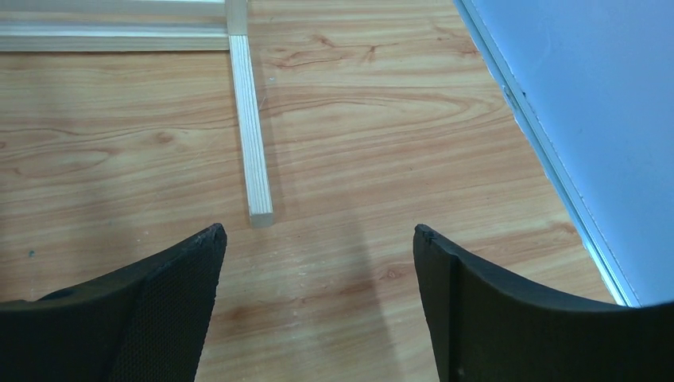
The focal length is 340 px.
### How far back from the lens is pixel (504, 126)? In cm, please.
26.9

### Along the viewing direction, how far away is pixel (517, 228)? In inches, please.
9.2

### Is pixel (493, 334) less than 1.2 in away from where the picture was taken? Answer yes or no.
No.

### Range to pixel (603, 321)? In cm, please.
4.6

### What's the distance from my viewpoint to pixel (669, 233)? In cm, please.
25.6

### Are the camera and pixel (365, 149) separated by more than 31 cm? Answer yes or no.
No.

